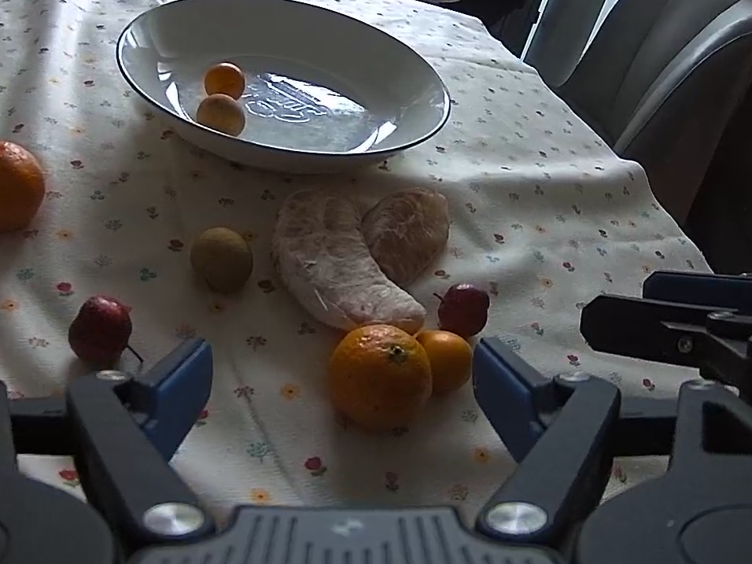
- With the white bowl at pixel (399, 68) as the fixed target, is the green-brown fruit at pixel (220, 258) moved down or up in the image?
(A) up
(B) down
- (A) up
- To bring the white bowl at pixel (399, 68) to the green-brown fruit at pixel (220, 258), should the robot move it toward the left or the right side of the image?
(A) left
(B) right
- (A) left
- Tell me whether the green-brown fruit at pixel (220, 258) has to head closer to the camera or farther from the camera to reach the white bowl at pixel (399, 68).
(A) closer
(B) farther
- (B) farther
